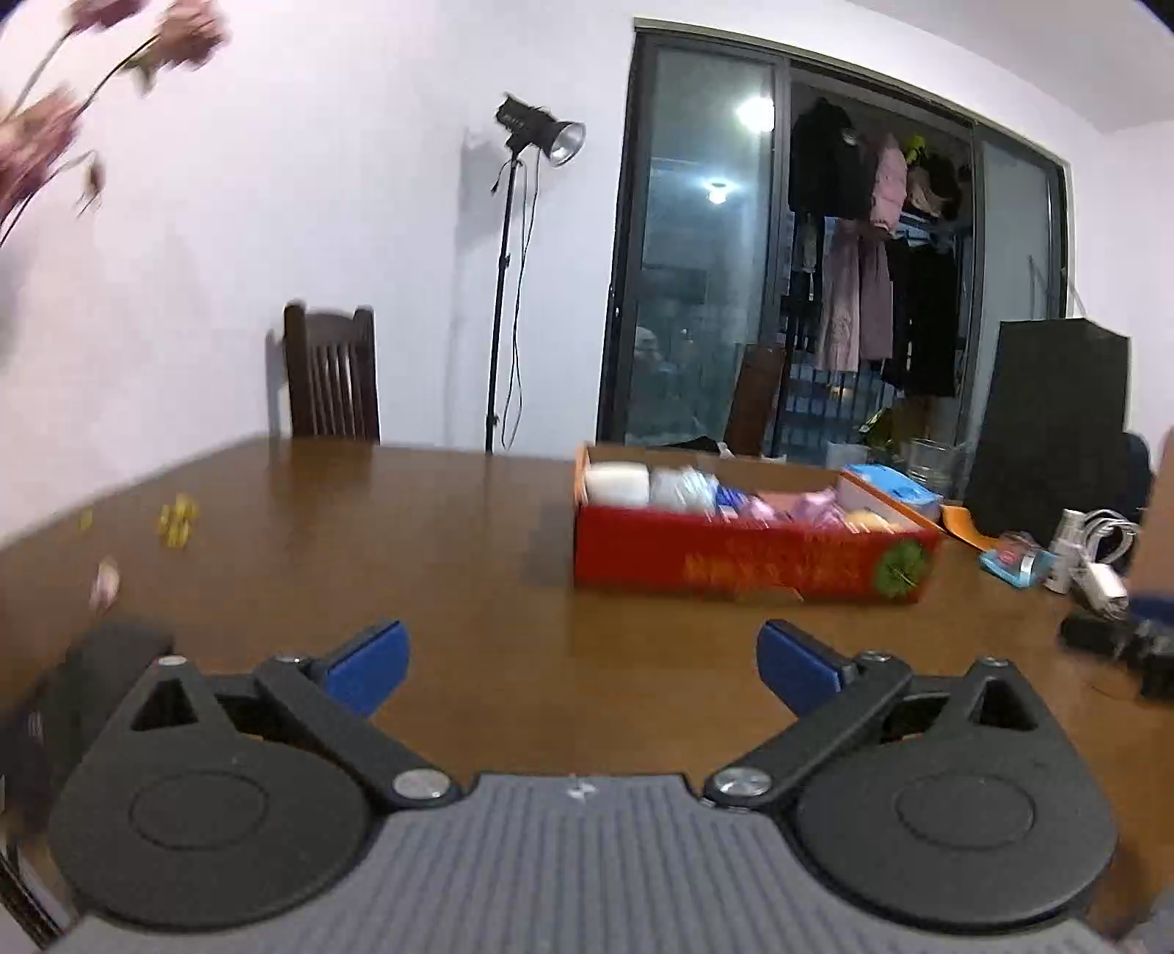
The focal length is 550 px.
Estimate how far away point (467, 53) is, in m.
1.47
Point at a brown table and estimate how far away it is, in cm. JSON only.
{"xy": [441, 558], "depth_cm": 44.7}
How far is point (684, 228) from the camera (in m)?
1.99
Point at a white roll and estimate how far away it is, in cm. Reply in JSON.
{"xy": [617, 485], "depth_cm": 48.8}
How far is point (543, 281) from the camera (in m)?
1.90
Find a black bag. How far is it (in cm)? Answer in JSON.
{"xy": [1050, 426], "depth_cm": 51.7}
